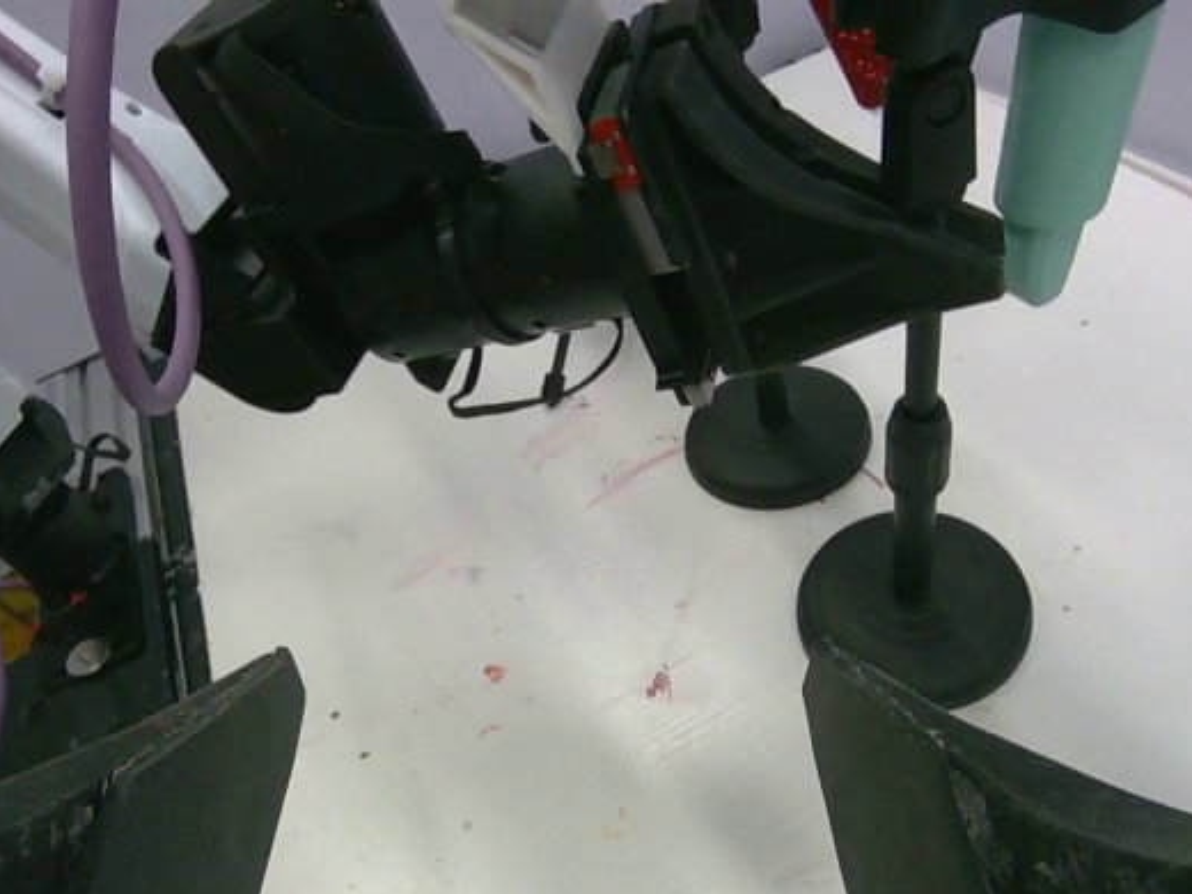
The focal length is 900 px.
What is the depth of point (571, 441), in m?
0.592
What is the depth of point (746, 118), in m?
0.251
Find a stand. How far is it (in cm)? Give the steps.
Position in the image: (782, 436)
Endpoints: (685, 456), (870, 422)
Size in pixels = √((870 − 685)² + (456 − 422)²) = 188 px
Physical size ≈ 10.9 cm
Depth = focal length × physical size / size in pixels = 900 × 10.9 / 188 = 52.2 cm
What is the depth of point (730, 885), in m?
0.389
